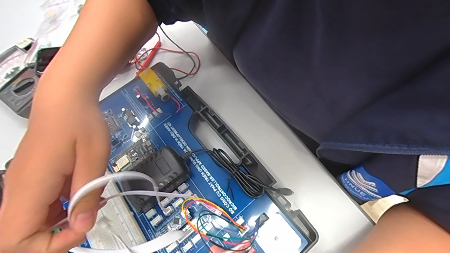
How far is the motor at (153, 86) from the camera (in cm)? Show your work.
Edges: (144, 70), (168, 100)
Physical size ≈ 6.2 cm
Size in the image = √((168 − 144)² + (100 − 70)²) = 38 px
Focal length ≈ 200 px
Distance = focal length × physical size / size in the image = 200 × 6.2 / 38 = 32.6 cm
